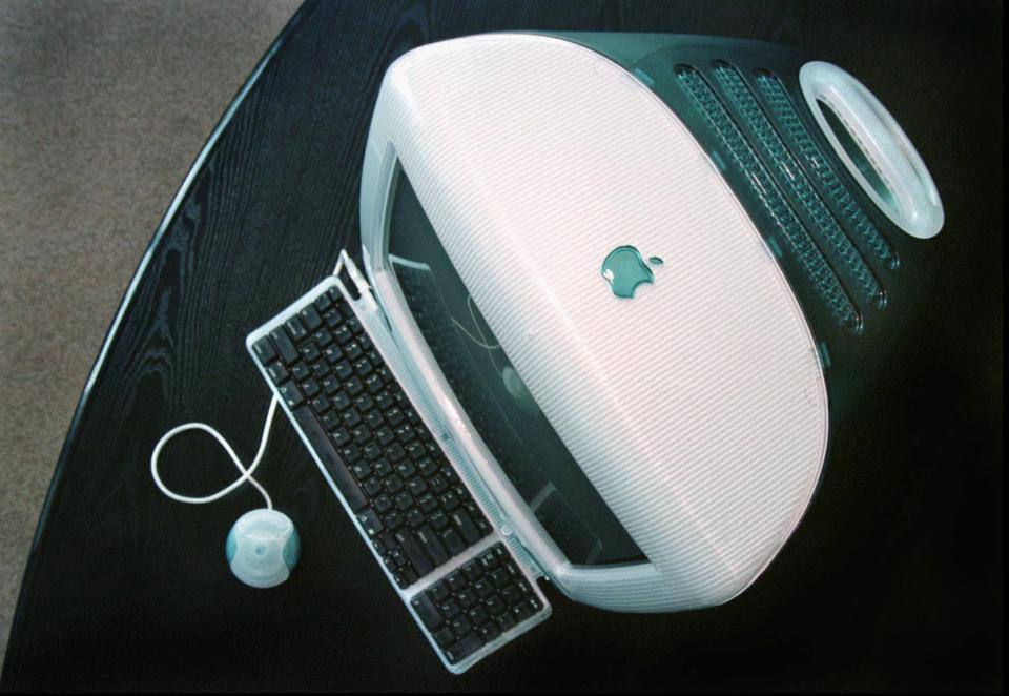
From the lens, the monitor bezel is about 1006 millimeters away.
From the lens, the keyboard is about 1098 millimeters away.
From the lens, the translucent teal mouse is about 1072 millimeters away.
From the lens, the black keyboard key at pixel (330,458) is about 1096 millimeters away.
